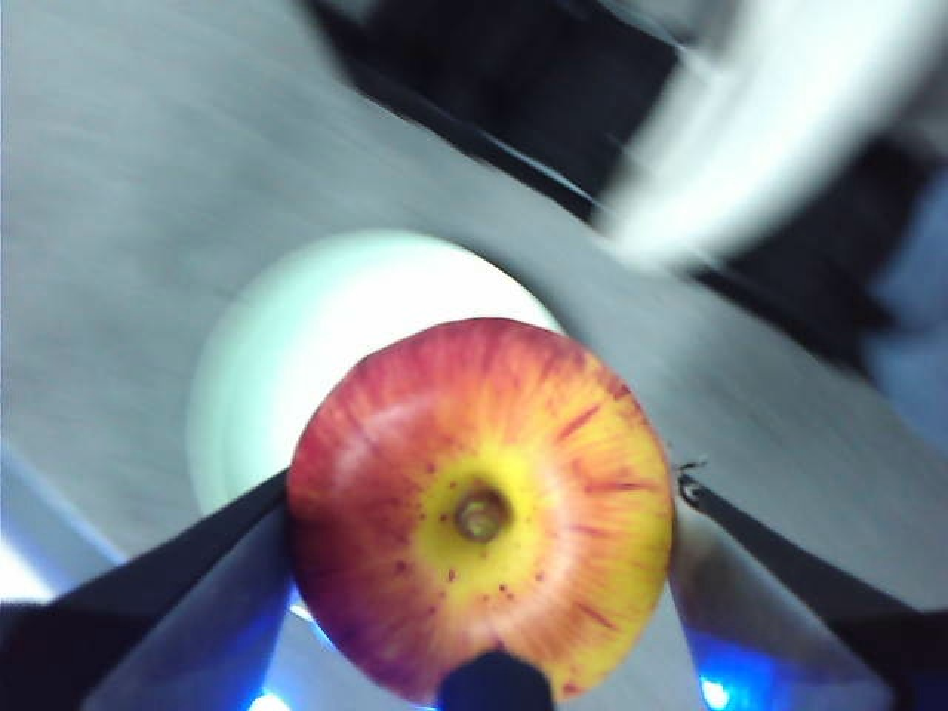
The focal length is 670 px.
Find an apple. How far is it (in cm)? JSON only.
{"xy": [479, 489], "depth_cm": 11.9}
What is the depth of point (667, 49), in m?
0.379
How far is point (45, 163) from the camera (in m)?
0.437
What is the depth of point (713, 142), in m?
0.229
